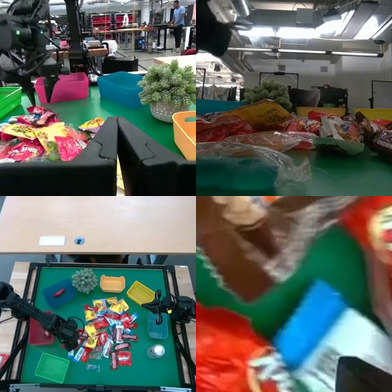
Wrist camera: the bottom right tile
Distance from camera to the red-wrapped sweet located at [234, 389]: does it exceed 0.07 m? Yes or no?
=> Yes.
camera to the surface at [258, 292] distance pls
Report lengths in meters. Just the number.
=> 0.121
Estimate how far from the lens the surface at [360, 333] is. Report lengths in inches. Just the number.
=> 5.8
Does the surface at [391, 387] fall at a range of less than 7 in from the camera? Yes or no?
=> Yes.
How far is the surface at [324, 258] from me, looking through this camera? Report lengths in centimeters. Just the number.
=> 14.8
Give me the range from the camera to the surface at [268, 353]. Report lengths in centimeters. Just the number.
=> 13.8
